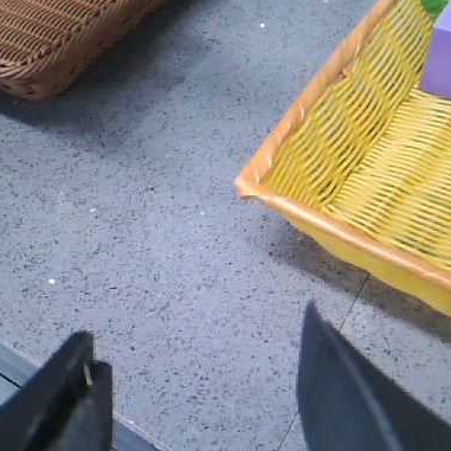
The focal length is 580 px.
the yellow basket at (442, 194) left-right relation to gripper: right
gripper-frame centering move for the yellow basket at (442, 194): right 16.7cm and down 5.9cm
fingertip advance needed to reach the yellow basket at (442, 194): 28.1cm
